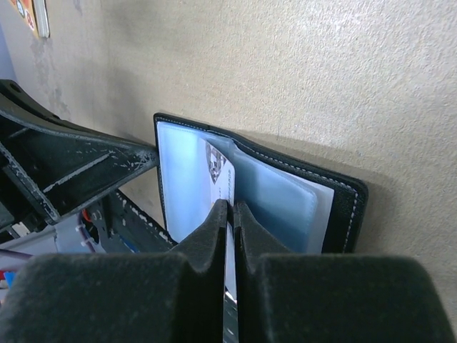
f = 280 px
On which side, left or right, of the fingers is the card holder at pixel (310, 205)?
right
